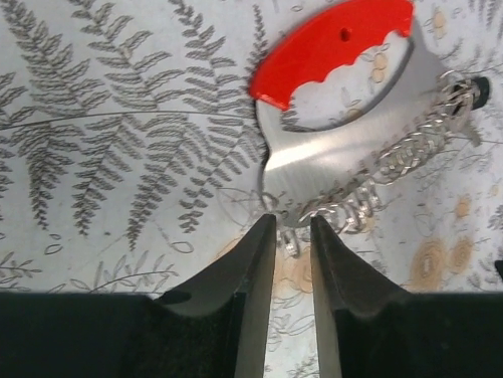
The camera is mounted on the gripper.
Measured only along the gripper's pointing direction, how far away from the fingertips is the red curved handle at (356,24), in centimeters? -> 10.0 cm ahead.
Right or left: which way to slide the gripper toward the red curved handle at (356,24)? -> Confirmed: right.
